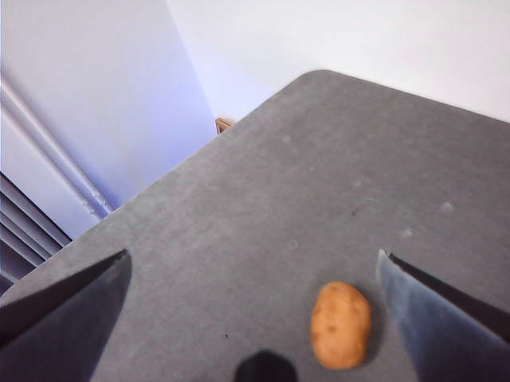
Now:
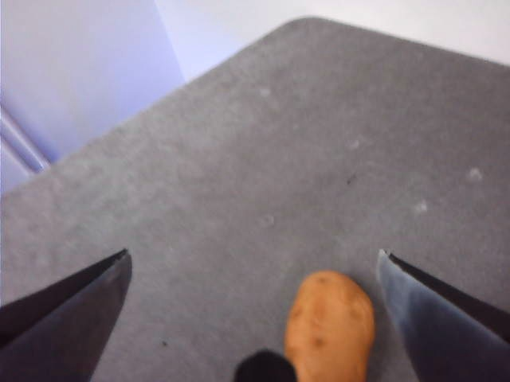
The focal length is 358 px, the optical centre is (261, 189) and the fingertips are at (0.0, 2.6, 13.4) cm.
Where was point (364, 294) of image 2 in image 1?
[363, 298]
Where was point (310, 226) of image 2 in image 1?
[325, 248]
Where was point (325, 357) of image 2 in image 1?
[337, 339]
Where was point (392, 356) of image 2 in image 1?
[384, 340]
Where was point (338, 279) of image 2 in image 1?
[344, 287]
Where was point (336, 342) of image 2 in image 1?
[344, 329]
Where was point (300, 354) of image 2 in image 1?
[320, 337]
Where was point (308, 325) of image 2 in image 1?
[325, 318]
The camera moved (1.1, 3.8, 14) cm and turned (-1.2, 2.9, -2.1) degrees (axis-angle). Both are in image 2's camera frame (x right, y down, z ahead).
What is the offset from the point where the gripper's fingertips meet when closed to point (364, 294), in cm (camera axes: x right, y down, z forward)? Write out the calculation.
Same point in image 1: (363, 298)
Lens distortion: small
Without the rotation = (363, 298) rotated by (1.2, -2.9, 2.1) degrees = (339, 292)
Disparity in x = 339 − 364 = -25 px
Pixels from centre = 339 − 261 = 78 px
Depth = (focal length × move right − pixels from centre × move ahead) ÷ disparity = (358 × 1.1 − 78 × 14) ÷ (-25) = (393.8 − 1092) ÷ (-25) = -698.2 ÷ (-25) = 27.9 cm
Right of the camera = (x − centre x) × depth ÷ focal length = (364 − 261) × 27.9 ÷ 358 = 8.0 cm
Down from the camera = (y − centre y) × depth ÷ focal length = (294 − 189) × 27.9 ÷ 358 = 8.2 cm
Offset = (right, down, depth) − fingertips = (8.0, 8.2, 27.9) − (0.0, 2.6, 13.4) = (8.0, 5.6, 14.5) cm
Between the fingers? no
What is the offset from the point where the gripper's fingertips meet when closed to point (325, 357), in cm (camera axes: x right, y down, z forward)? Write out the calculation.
Same point in image 1: (337, 339)
Lens distortion: small
Without the rotation = (337, 339) rotated by (1.2, -2.9, 2.1) degrees = (312, 331)
Disparity in y = 331 − 357 = -26 px
Pixels from centre = 331 − 189 = 142 px
Depth = (focal length × move down − pixels from centre × move ahead) ÷ disparity = (358 × 3.8 − 142 × 14) ÷ (-26) = (1360.4 − 1988) ÷ (-26) = -627.6 ÷ (-26) = 24.1 cm
Right of the camera = (x − centre x) × depth ÷ focal length = (325 − 261) × 24.1 ÷ 358 = 4.3 cm
Down from the camera = (y − centre y) × depth ÷ focal length = (357 − 189) × 24.1 ÷ 358 = 11.3 cm
Offset = (right, down, depth) − fingertips = (4.3, 11.3, 24.1) − (0.0, 2.6, 13.4) = (4.3, 8.7, 10.7) cm
Between the fingers? no
